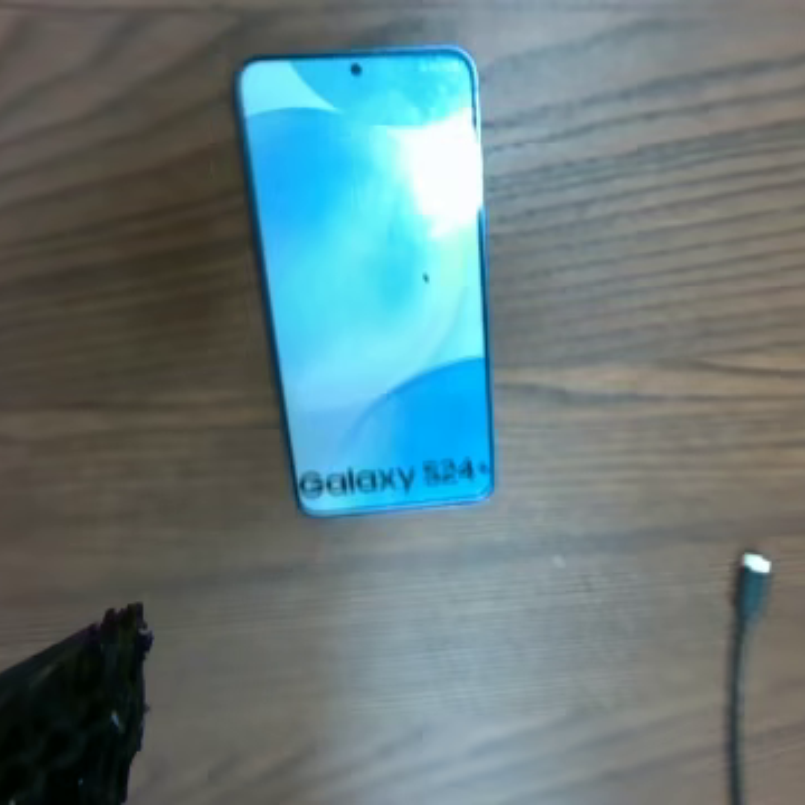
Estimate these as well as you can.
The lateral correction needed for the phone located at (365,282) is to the left.
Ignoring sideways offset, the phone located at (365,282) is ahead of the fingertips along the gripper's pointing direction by 16.6 cm.
